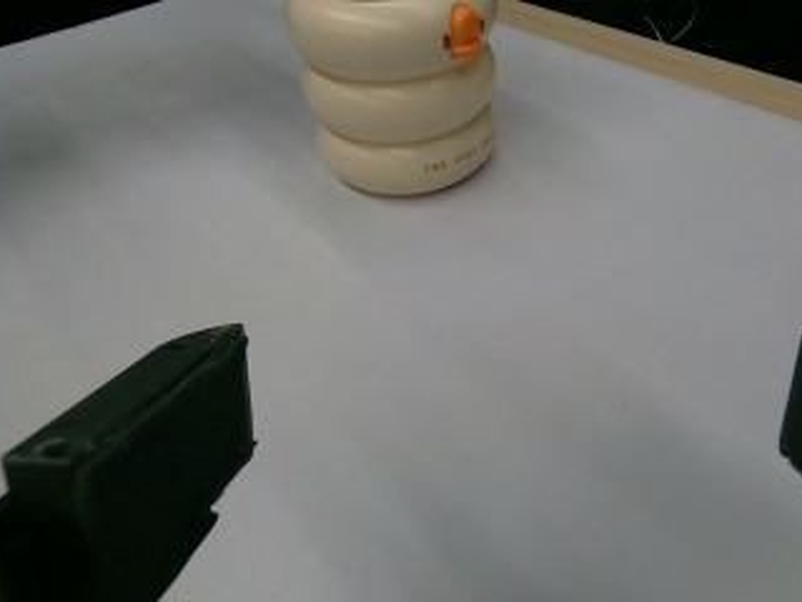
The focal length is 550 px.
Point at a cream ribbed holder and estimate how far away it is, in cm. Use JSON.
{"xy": [397, 53], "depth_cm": 23.9}
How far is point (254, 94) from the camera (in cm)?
39.7
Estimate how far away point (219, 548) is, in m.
0.18
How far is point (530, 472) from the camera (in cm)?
18.6
